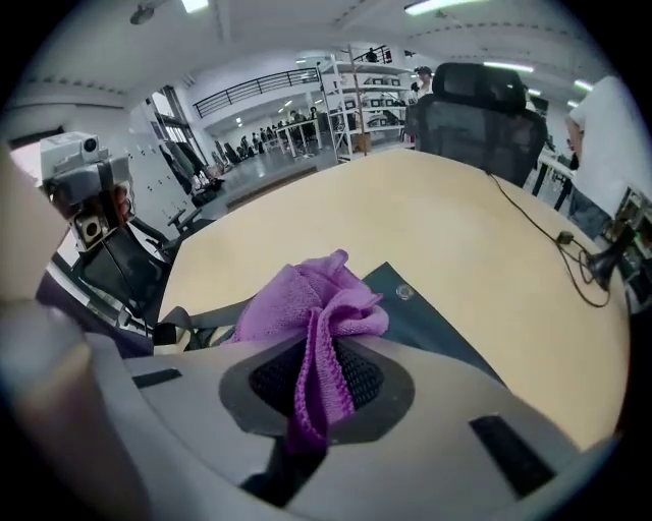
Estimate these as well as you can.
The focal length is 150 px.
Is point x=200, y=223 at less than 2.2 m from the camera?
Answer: Yes
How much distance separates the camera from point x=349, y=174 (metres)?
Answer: 0.448 m
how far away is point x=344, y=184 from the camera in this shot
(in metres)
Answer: 0.400 m
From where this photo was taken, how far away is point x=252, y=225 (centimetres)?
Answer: 35.9 cm
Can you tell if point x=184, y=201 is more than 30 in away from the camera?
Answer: Yes
